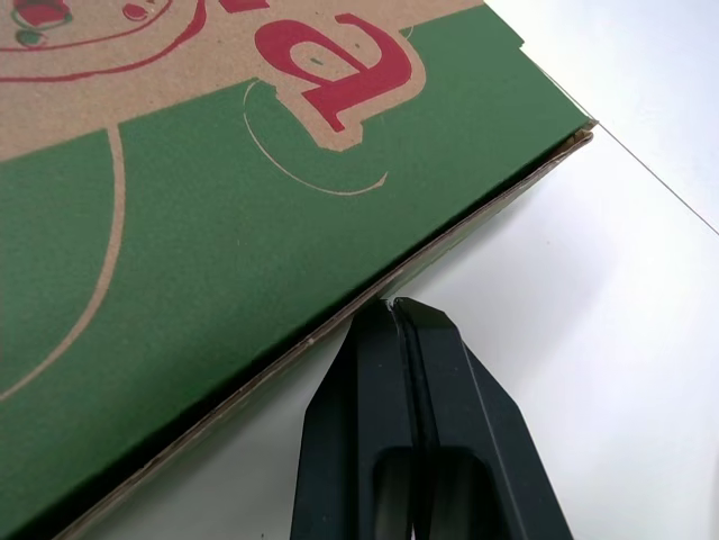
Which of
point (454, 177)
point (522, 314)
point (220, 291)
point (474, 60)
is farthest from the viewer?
point (522, 314)

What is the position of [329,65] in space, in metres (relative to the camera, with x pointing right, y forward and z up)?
(-0.007, 0.094, 0.044)

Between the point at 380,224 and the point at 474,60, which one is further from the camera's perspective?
the point at 474,60

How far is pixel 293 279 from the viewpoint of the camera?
2.82 inches

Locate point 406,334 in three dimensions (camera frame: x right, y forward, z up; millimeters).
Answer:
(8, 79, -12)

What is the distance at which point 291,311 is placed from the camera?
6.9cm

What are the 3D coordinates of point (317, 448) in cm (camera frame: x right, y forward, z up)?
(-0.7, 6.3, -2.6)

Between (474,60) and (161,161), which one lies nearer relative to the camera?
(161,161)

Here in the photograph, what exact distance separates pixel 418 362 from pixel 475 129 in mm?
56

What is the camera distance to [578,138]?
118 mm

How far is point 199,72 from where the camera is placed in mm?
84

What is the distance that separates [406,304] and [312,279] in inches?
0.93

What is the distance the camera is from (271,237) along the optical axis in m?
0.074

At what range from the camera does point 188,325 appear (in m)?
0.065

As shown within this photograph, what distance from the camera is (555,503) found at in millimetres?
56

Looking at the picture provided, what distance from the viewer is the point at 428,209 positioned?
0.085 m

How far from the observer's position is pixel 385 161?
0.285 feet

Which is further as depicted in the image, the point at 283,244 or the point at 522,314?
the point at 522,314

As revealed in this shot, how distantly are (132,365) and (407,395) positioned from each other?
0.132ft

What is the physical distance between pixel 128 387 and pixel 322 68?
7.2 centimetres

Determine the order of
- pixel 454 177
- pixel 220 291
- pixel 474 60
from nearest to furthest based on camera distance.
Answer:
1. pixel 220 291
2. pixel 454 177
3. pixel 474 60

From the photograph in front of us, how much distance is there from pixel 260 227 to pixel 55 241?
0.030 m

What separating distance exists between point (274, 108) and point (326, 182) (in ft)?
0.061
